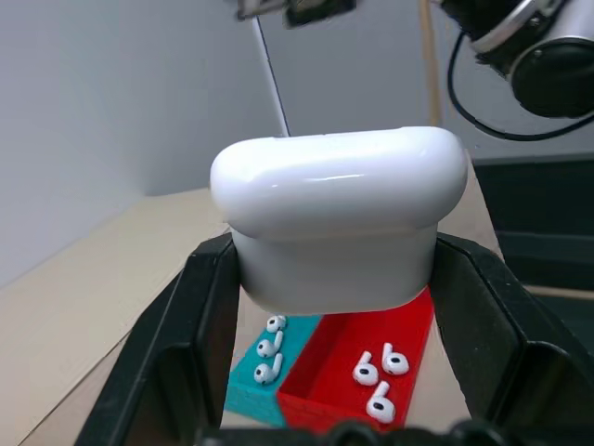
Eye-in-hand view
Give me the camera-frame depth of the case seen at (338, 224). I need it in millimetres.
73 mm
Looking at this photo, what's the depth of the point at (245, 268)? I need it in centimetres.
9.0 cm
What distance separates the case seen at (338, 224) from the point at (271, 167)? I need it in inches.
0.7 in
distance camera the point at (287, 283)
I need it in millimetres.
89 mm
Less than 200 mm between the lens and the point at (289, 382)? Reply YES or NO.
NO
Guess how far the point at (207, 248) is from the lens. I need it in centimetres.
8.6 cm
